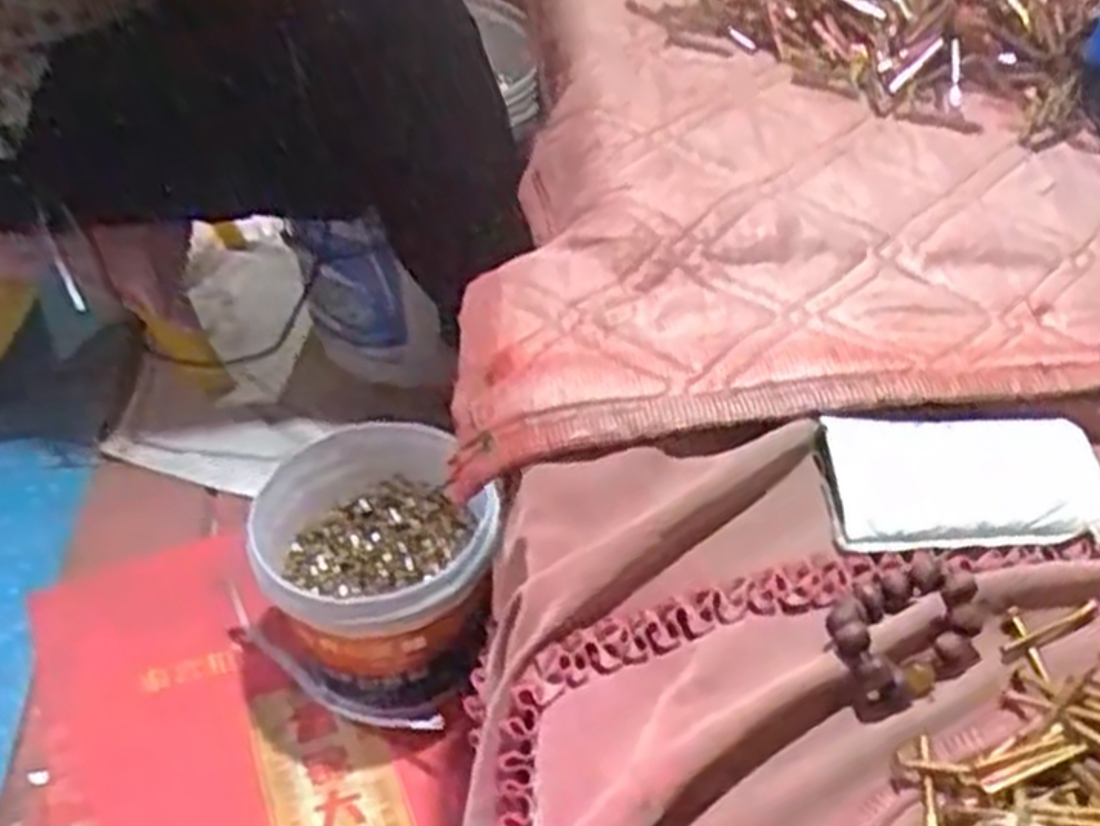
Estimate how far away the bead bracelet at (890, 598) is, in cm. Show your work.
Edge pixels: (841, 661), (984, 600)
Actual size ≈ 7.7 cm
Size in the image = √((984 - 841)² + (661 - 600)²) = 155 px
Focal length ≈ 1140 px
Distance from the camera = focal length × actual size / size in the image = 1140 × 7.7 / 155 = 56.6 cm
